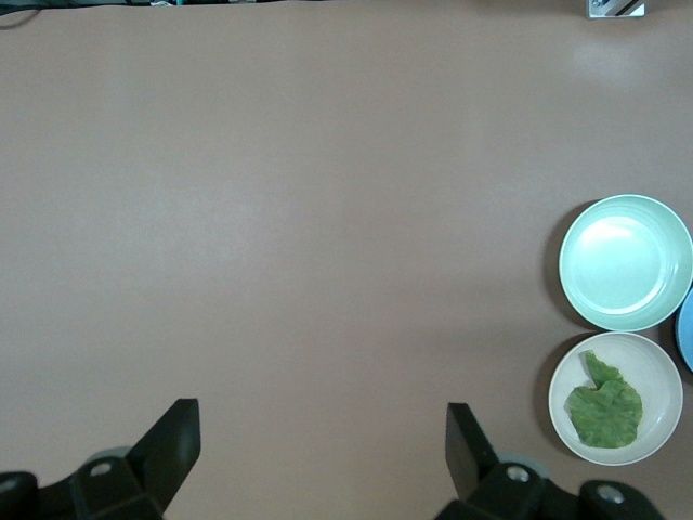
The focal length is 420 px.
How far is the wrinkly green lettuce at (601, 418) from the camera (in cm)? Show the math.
Actual span ≈ 11.5 cm
Opposite edges: (591, 445), (619, 372)
Apparent span = sqrt((619 - 591)^2 + (445 - 372)^2) = 78 px
Distance from the camera = focal length * actual span / apparent span = 420 * 11.5 / 78 = 61.9 cm
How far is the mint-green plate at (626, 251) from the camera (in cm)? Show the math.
Actual span ≈ 19.6 cm
Opposite edges: (625, 195), (625, 330)
Apparent span = 330 - 195 = 135 px
Distance from the camera = focal length * actual span / apparent span = 420 * 19.6 / 135 = 61.0 cm
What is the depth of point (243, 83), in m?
0.601
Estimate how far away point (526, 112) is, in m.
0.612
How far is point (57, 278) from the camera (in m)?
0.604
